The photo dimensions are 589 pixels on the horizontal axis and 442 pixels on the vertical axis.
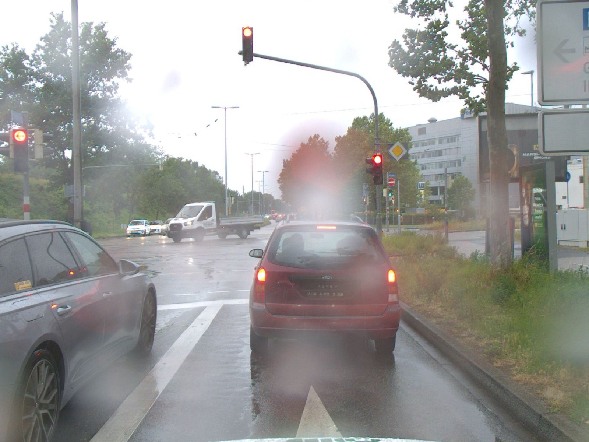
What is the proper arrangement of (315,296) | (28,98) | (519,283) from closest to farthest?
(315,296), (519,283), (28,98)

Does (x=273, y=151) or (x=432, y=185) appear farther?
(x=432, y=185)

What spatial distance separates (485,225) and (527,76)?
173 centimetres

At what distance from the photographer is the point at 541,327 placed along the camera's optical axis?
6.90 m

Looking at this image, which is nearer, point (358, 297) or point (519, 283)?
point (358, 297)

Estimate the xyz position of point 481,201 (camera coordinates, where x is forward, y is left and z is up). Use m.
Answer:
(7.08, -2.24, 0.23)

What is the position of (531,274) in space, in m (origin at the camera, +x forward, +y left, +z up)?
(10.06, -4.02, -0.86)

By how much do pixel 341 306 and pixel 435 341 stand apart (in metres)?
1.80

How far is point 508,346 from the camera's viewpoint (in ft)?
22.6

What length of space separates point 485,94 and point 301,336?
348 centimetres

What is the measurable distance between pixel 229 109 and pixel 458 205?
45373mm

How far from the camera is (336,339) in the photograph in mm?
5998

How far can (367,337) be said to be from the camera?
604cm

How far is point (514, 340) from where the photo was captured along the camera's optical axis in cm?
611

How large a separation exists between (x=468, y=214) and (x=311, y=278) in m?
2.23

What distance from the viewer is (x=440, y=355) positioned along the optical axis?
7136mm

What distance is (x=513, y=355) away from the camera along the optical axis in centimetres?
693

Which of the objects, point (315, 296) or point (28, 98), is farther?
point (28, 98)

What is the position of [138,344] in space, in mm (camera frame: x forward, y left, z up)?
(5951, 1556, -1168)

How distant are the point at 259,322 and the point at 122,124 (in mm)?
61735

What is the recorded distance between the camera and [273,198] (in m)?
6.22

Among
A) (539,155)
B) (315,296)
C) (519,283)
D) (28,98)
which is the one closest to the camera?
(315,296)

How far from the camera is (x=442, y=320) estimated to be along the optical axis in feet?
26.5
